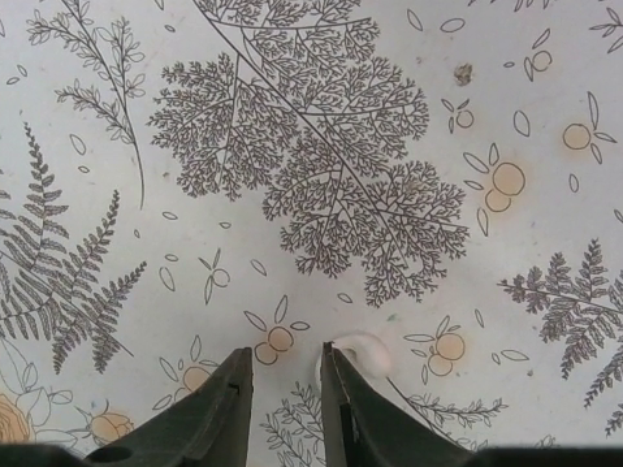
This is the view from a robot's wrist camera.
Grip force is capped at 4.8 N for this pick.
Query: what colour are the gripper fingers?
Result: black
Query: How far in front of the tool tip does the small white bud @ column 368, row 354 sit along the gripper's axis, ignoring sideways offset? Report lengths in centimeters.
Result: 2.2 centimeters
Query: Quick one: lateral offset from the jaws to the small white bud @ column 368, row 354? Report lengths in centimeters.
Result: 3.0 centimeters right
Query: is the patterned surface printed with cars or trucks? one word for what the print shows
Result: Plants
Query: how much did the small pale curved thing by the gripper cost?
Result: Can't tell its price from the photo.
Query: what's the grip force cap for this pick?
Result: The grip force cap is 4.8 N.
